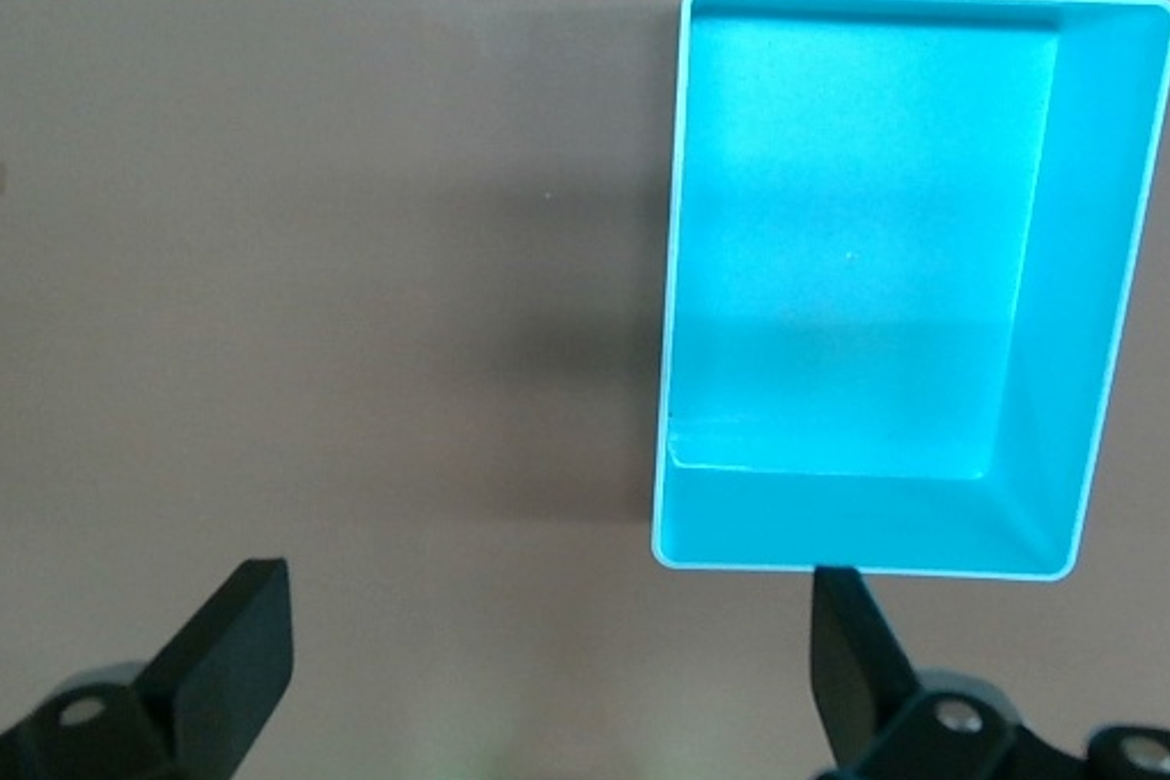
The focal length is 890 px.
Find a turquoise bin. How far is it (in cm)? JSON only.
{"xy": [916, 164], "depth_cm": 54.1}
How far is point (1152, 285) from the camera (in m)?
0.559
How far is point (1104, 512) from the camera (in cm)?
60.0
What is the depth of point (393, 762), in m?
0.661
